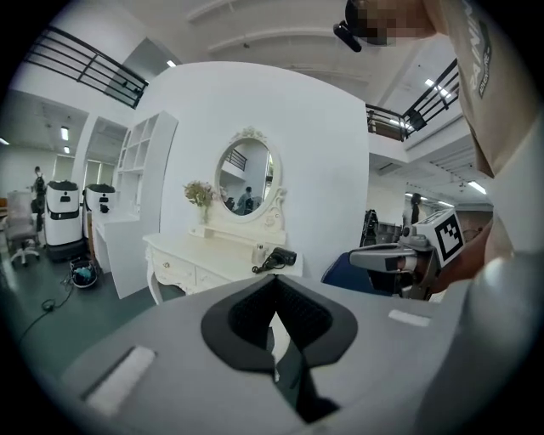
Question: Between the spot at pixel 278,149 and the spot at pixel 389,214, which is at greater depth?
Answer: the spot at pixel 389,214

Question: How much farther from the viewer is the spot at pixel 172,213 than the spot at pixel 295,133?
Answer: about 25.8 cm

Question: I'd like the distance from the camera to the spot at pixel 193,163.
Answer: about 101.5 cm

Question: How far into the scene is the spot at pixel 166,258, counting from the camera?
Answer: about 56.5 cm

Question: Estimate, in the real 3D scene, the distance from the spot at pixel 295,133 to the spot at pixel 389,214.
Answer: about 353.2 cm

